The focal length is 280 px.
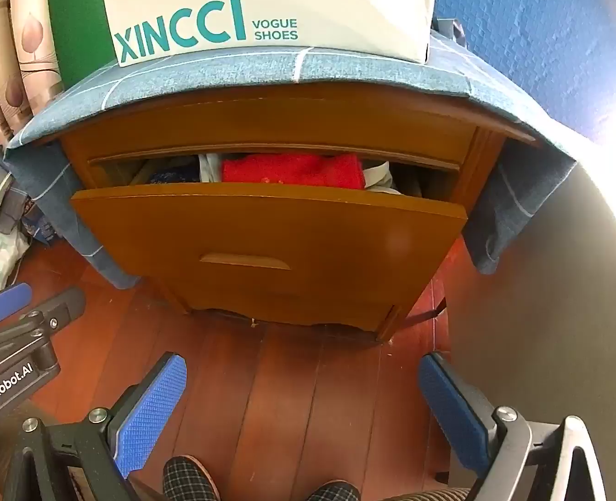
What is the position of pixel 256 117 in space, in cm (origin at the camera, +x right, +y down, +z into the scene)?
(-4.1, -10.8, 20.8)

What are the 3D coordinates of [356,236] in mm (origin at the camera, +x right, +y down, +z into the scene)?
(40, -12, 232)

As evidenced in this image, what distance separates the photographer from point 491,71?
0.539 feet

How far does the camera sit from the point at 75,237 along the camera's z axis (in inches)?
11.48

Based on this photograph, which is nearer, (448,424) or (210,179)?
(448,424)

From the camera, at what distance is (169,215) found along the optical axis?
23.5cm

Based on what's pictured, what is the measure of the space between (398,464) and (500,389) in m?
0.277

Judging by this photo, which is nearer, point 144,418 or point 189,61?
point 144,418

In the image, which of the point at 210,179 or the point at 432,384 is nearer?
the point at 432,384

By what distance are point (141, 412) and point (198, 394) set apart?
49.0cm

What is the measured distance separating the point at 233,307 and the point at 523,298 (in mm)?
481

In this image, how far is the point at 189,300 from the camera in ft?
1.738

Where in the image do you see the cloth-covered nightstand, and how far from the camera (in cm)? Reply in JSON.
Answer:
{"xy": [277, 117], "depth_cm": 20.7}

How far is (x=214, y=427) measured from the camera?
1.410ft

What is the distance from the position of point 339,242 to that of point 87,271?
2.602 feet

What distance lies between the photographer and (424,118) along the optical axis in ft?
0.619

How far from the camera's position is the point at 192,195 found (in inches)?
8.34

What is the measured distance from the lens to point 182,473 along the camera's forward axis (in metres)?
0.331
